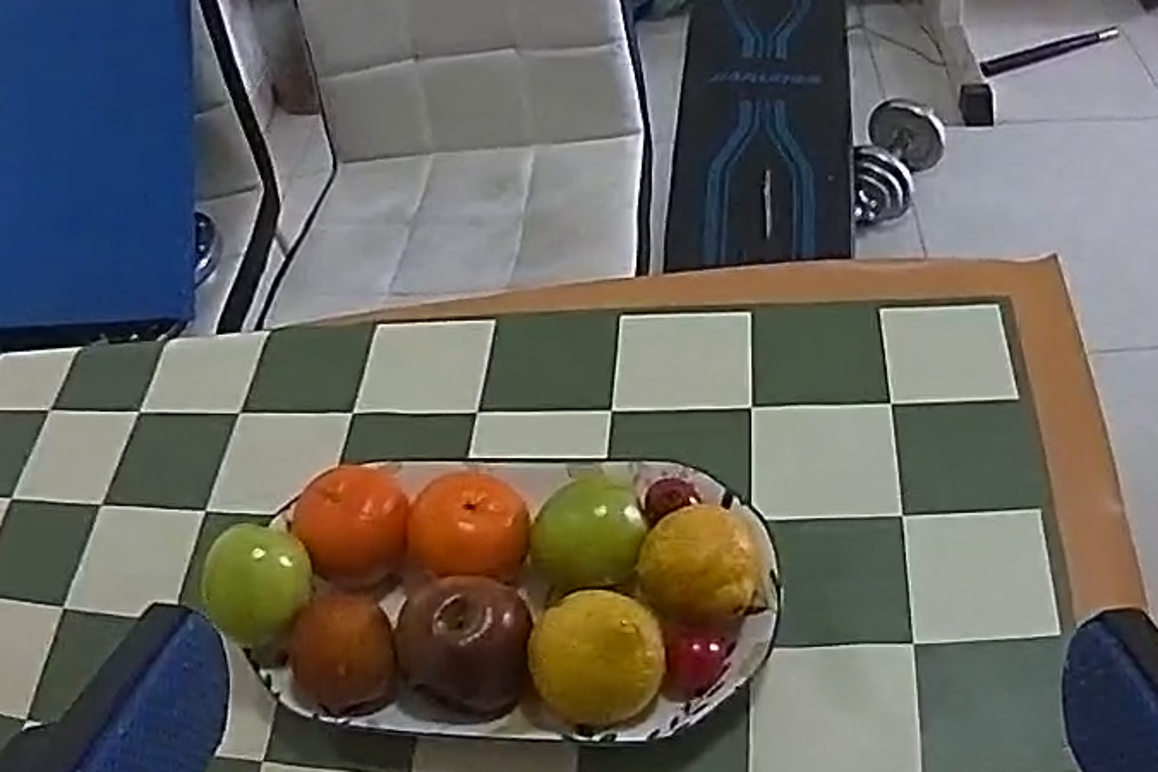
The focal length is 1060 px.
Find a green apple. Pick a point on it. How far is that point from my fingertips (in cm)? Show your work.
Where the fingertips would meet: at (650, 609), depth ≈ 12.9 cm
Green apple: at (585, 534), depth ≈ 49.6 cm
Ahead = object depth - fingertip depth = 49.6 - 12.9 = 36.7 cm
Right of the fingertips ≈ -2.7 cm
Down from the fingertips ≈ 6.6 cm
Straight-line distance = √(ahead² + right² + down²) = √(36.7² + (-2.7)² + 6.6²) = 37.4 cm
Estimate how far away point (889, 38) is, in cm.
217.3
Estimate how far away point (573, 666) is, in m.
0.44
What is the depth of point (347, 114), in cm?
128.3
